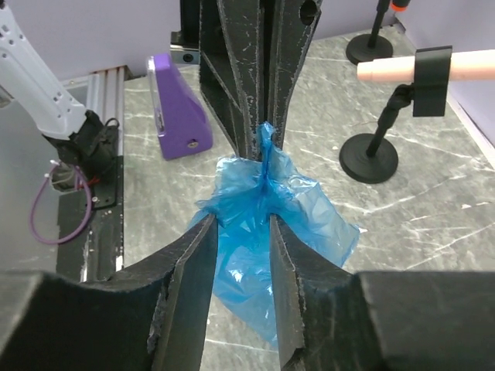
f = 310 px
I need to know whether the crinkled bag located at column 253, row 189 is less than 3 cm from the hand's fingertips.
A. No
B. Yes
B. Yes
